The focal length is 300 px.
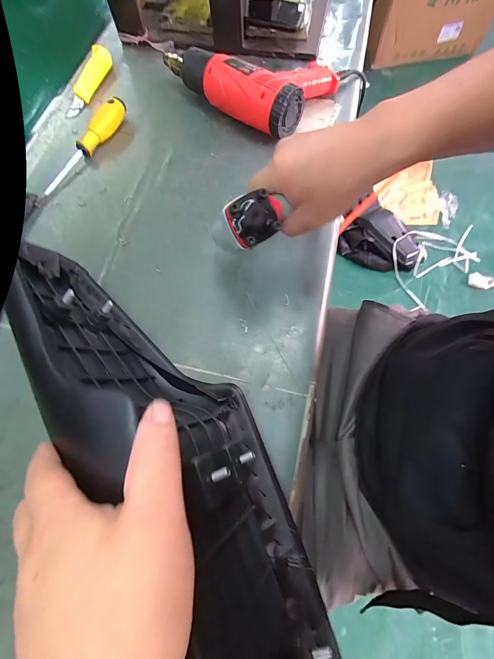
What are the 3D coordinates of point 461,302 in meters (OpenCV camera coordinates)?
(0.851, -0.107, 1.187)

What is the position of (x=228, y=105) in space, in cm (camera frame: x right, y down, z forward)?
(-3.0, -36.4, 48.5)

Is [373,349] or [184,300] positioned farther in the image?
[373,349]

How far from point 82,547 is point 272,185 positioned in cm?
29.8

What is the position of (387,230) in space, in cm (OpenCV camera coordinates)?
(57.8, -40.9, 123.2)

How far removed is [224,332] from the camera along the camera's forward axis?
0.37 metres

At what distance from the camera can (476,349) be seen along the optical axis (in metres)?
0.30

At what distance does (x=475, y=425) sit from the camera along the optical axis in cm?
26.9

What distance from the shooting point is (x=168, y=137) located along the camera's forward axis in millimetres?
499

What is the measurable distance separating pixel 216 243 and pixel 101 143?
283mm

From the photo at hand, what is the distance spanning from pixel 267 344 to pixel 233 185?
0.27 meters

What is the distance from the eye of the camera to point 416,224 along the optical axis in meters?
1.33

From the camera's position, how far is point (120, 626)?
11.0 centimetres

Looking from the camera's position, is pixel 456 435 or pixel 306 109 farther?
pixel 306 109

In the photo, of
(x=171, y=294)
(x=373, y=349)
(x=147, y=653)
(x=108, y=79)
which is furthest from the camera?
(x=108, y=79)

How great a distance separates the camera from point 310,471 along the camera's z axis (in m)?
0.45

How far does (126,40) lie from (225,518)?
2.734 feet

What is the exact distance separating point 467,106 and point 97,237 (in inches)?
17.43

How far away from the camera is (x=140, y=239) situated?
432 millimetres

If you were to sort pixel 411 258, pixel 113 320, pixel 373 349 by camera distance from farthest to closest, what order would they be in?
pixel 411 258, pixel 373 349, pixel 113 320

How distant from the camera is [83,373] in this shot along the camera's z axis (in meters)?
0.26

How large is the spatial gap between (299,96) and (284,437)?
48.4 centimetres
